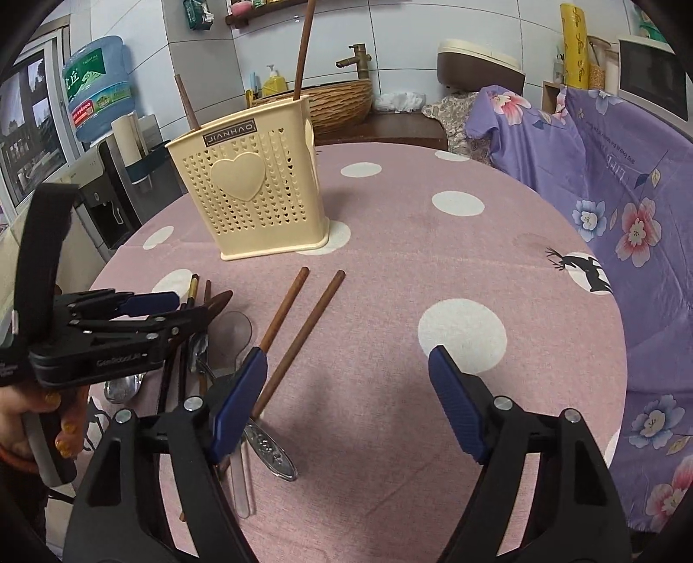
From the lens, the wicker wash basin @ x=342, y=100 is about 60.1 cm away.
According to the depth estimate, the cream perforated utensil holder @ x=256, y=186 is 23.1 cm from the camera.
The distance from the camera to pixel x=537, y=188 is 47.1 cm.
